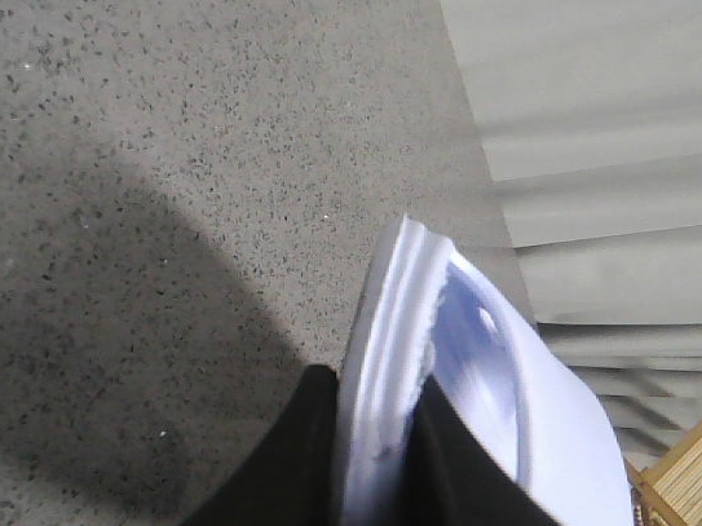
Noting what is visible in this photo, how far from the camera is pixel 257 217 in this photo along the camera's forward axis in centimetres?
29.6

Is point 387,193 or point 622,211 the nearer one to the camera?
point 387,193

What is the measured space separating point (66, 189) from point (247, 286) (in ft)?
0.329

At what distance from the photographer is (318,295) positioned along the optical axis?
345mm

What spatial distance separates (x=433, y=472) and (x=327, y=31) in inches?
12.87

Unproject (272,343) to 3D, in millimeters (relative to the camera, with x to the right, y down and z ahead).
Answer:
(-37, 38, 303)

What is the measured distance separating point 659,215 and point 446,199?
318 mm

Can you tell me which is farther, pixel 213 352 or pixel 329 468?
pixel 213 352

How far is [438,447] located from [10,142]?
15.9 centimetres

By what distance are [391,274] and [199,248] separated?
0.542 ft

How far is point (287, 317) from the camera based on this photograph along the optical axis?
1.039 ft

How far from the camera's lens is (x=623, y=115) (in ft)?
2.088

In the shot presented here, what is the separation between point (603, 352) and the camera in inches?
39.37

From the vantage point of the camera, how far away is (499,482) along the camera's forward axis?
7.9 centimetres

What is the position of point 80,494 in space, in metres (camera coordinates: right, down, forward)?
(-0.083, 0.071, 0.204)

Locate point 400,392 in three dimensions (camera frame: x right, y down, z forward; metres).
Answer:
(0.007, 0.019, 0.096)

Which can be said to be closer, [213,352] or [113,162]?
[113,162]

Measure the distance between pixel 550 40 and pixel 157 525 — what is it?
516mm

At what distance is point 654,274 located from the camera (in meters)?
0.818

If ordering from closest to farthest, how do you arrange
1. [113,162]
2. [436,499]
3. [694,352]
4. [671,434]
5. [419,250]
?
[436,499]
[419,250]
[113,162]
[694,352]
[671,434]

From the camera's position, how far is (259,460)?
0.082m

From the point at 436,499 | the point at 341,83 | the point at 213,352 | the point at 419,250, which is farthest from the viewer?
the point at 341,83

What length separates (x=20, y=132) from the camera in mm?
189
